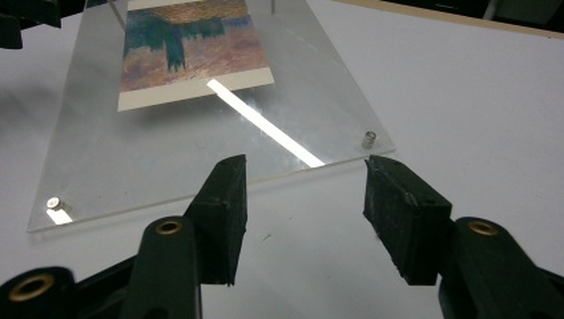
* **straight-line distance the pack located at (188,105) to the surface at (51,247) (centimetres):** no pack visible
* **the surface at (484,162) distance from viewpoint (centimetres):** 21
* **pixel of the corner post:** (367,140)
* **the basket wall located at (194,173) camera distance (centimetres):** not found
